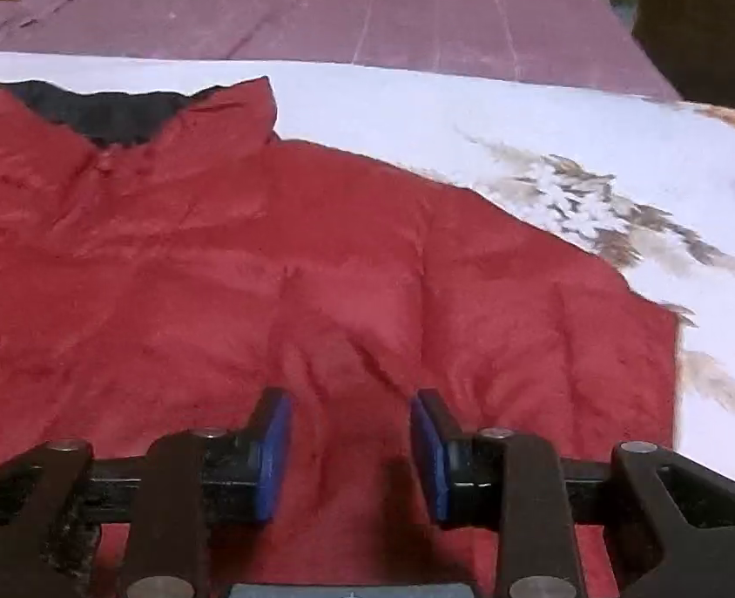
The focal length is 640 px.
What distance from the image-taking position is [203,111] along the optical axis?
0.331 m

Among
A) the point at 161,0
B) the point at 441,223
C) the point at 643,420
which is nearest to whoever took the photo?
the point at 643,420

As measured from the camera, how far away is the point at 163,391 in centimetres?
19.3

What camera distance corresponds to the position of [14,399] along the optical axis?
0.598 feet

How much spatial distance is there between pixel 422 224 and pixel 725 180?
0.222 meters

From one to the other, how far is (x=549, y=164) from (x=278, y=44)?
901mm

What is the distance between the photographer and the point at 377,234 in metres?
0.273

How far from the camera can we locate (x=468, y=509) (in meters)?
0.093

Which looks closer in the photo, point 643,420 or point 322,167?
point 643,420

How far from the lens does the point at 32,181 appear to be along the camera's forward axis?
0.282 m

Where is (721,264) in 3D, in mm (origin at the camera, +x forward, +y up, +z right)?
(297, 14, 184)

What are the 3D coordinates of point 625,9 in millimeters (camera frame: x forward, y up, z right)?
(2439, 1242, 1149)

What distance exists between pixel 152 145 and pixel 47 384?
17.0cm

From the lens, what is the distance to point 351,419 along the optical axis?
196 mm

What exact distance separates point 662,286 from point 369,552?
0.215 meters

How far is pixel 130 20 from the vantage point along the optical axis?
4.245 feet

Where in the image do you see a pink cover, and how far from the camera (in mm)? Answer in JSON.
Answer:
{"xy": [352, 12], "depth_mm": 1265}

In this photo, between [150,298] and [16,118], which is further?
[16,118]

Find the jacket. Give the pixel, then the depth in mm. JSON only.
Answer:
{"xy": [144, 307], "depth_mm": 221}
